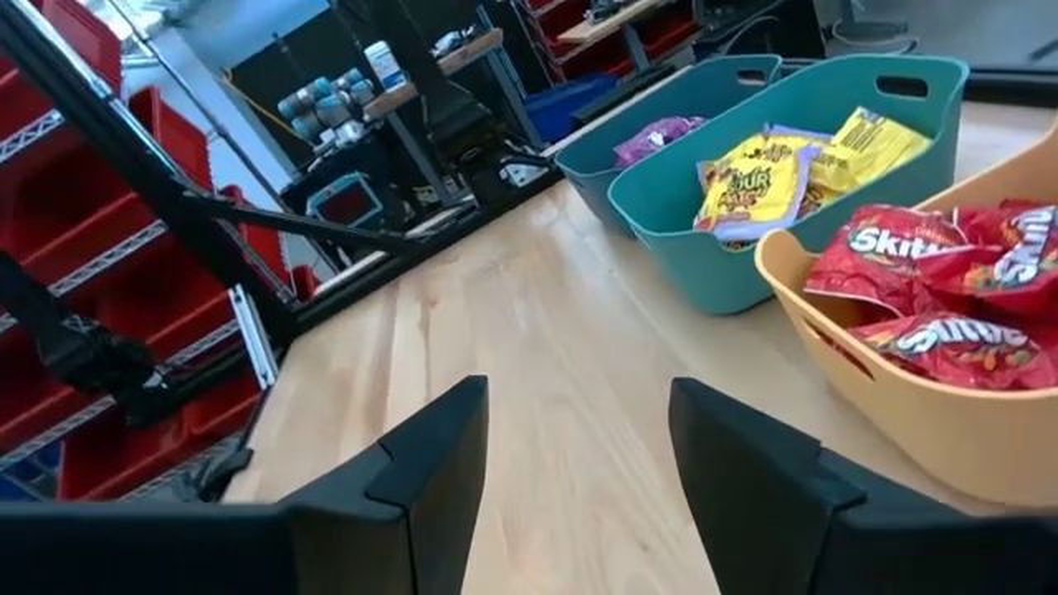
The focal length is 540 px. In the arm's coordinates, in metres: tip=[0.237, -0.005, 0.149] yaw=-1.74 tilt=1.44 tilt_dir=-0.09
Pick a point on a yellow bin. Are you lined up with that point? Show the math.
Yellow bin: at (979, 435)
Where the gripper would land, going straight down: below the picture
Offset right in the picture: about 0.089 m
Offset up in the picture: about 0.038 m
Picture right, in the arm's axes = (cos(yaw), sin(yaw)) = (cos(-1.74), sin(-1.74)) = (-0.168, -0.986)
Picture up, in the arm's axes = (-sin(yaw), cos(yaw)) = (0.986, -0.168)
Move = offset right * picture right + offset up * picture up = 0.089 * (-0.168, -0.986) + 0.038 * (0.986, -0.168) = (0.023, -0.094) m
Goal = tip + move = (0.237, -0.005) + (0.023, -0.094) = (0.260, -0.099) m
Distance to move = sqrt(0.023^2 + (-0.094)^2) = 0.097 m
Lined up (within 0.02 m)? 0.097 >= 0.02, so no
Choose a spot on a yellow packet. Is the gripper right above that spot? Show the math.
Yellow packet: at (876, 141)
Where the gripper would land, going straight down: below the picture
Offset right in the picture: about 0.177 m
Offset up in the picture: about 0.257 m
Picture right, in the arm's axes = (cos(yaw), sin(yaw)) = (cos(-1.74), sin(-1.74)) = (-0.168, -0.986)
Picture up, in the arm's axes = (-sin(yaw), cos(yaw)) = (0.986, -0.168)
Move = offset right * picture right + offset up * picture up = 0.177 * (-0.168, -0.986) + 0.257 * (0.986, -0.168) = (0.224, -0.218) m
Goal = tip + move = (0.237, -0.005) + (0.224, -0.218) = (0.461, -0.223) m
Distance to move = sqrt(0.224^2 + (-0.218)^2) = 0.313 m
Lined up (within 0.02 m)? 0.313 >= 0.02, so no
